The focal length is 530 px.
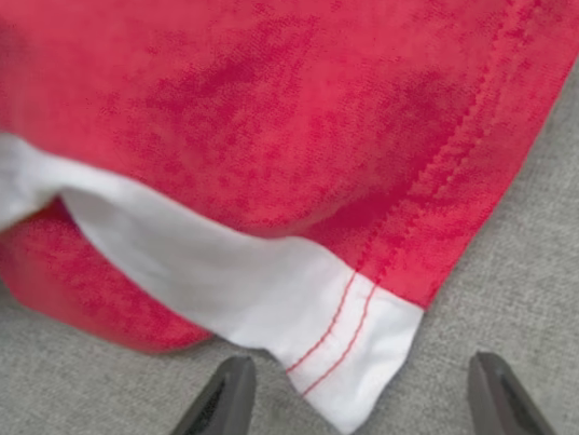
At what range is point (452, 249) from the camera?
0.107 metres

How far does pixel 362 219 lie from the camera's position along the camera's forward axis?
0.102 m

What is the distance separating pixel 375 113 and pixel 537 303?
0.050 metres

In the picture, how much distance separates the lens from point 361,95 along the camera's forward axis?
91 mm

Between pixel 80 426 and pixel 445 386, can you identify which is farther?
pixel 80 426

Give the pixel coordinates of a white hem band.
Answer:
(182,270)

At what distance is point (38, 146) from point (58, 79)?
0.034 feet

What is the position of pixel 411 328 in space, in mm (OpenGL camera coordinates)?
(24, -22, -102)

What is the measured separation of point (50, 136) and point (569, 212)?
3.86 inches

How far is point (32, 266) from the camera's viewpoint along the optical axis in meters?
0.113

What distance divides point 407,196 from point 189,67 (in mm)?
46

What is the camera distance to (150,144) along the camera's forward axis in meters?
0.081

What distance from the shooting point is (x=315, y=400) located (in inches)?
3.85

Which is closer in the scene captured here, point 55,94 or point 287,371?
point 55,94

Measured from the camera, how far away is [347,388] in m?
0.096

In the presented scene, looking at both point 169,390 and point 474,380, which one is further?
point 169,390

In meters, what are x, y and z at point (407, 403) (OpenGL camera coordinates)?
(0.023, -0.036, -0.098)

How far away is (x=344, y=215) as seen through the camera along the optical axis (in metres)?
0.099
